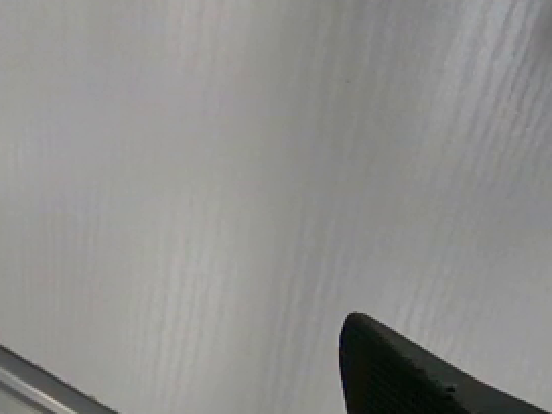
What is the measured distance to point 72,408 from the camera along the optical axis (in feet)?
1.19

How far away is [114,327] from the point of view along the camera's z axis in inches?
12.40

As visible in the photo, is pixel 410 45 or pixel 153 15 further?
pixel 153 15

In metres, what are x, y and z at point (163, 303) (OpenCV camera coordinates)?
(-0.042, 0.036, 0.294)

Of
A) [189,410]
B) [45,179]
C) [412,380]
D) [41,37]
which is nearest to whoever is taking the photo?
[412,380]

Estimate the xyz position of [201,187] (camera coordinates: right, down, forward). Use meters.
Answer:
(-0.024, -0.006, 0.256)

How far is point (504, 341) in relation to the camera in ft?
0.78

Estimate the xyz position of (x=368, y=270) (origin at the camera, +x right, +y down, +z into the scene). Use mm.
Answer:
(27, 19, 244)

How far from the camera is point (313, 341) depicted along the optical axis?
0.27 metres

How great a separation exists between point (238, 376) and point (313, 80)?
4.94 inches

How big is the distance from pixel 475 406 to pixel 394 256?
0.448 ft

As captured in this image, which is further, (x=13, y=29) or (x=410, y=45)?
(x=13, y=29)

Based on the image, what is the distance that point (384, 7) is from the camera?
0.660ft

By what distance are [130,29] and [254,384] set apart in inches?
5.37

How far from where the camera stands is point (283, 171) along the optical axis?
239 millimetres

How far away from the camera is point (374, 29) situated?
20.5cm

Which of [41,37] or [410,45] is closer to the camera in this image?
[410,45]

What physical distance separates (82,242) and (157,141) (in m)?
0.07

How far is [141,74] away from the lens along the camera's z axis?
244mm

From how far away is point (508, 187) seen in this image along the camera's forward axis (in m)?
0.21

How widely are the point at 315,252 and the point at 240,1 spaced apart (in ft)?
0.26

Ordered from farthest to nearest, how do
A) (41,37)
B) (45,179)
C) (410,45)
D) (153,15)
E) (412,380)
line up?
(45,179) > (41,37) > (153,15) > (410,45) > (412,380)

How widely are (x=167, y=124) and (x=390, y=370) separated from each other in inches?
5.70
